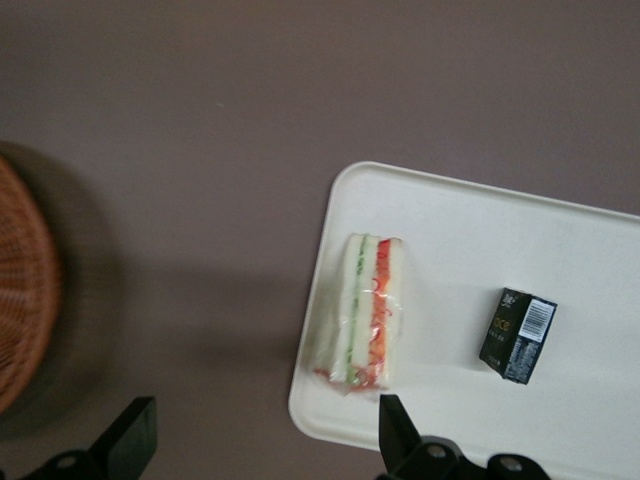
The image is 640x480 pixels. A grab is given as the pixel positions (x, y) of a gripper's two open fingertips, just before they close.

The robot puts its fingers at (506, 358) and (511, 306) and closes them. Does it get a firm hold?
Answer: No

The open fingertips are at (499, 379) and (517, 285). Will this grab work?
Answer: Yes

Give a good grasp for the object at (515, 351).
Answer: [[477, 319], [546, 346]]

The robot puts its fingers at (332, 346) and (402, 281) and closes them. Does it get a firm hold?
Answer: No

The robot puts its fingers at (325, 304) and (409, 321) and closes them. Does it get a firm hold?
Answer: Yes

